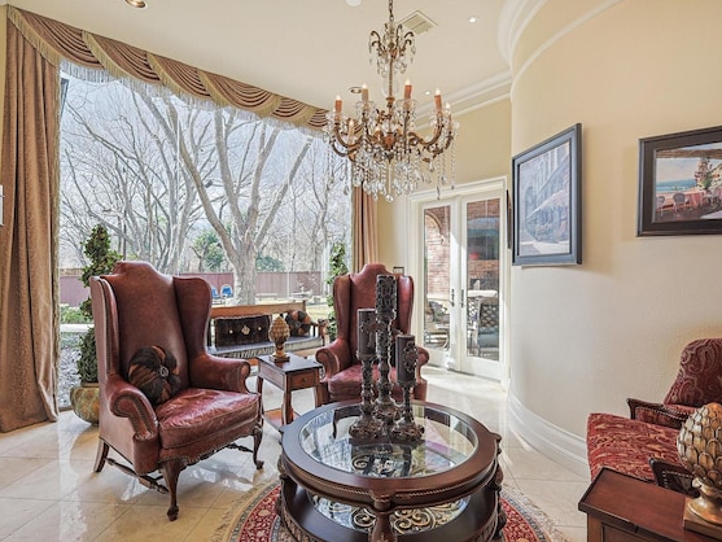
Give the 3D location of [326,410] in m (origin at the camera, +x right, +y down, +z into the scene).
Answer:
(-0.20, 0.80, 2.31)

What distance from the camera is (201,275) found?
4611 mm

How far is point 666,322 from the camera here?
2273mm

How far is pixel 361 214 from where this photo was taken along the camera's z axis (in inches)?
225

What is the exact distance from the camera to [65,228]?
3.81m

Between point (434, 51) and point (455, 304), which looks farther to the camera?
point (455, 304)

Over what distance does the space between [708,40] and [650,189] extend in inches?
30.9

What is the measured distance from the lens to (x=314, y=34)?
361 cm

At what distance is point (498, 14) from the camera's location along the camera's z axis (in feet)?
10.9

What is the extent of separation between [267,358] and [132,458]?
1.33m

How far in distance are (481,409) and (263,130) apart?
405 cm

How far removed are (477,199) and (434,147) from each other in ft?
6.62

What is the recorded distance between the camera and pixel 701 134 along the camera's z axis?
2.13 meters

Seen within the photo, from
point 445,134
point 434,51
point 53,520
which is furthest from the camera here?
point 434,51

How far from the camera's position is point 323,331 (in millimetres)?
4850

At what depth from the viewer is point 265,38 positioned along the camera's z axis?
3681mm

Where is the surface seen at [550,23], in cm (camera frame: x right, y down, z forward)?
(137, -178, 292)

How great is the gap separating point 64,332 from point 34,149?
165 cm

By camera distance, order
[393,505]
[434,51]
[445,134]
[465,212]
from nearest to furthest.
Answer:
[393,505]
[445,134]
[434,51]
[465,212]

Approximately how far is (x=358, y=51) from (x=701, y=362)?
3.63m

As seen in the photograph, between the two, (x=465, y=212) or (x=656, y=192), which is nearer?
(x=656, y=192)

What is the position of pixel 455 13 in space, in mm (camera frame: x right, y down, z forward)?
(773, -2096, 3295)

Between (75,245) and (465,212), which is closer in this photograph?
(75,245)
